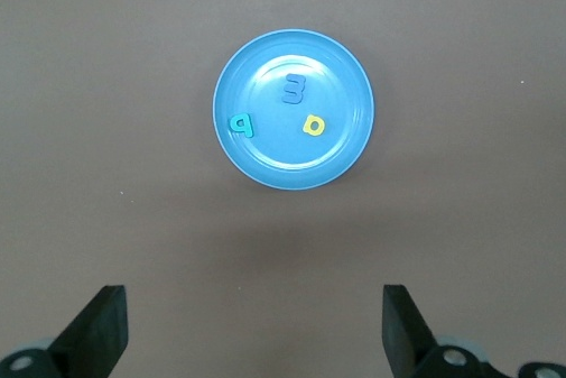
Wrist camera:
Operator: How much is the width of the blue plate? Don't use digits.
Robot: twenty centimetres
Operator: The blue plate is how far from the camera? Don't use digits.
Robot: fifty-six centimetres
